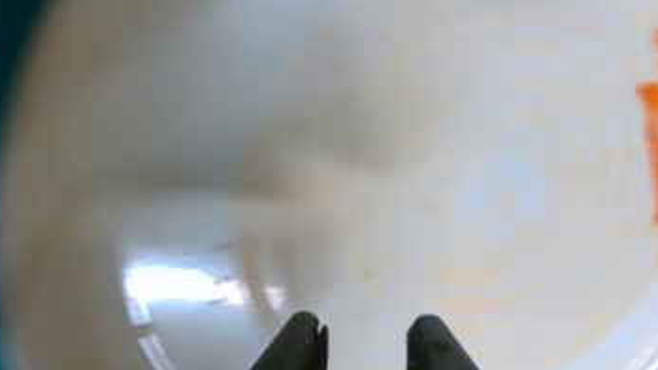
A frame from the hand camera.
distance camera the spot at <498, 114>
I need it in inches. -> 4.7
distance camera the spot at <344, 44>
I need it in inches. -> 4.2
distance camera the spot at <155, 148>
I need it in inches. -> 4.1
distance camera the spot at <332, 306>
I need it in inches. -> 4.9
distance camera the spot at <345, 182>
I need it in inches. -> 4.6
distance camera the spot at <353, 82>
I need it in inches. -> 4.3
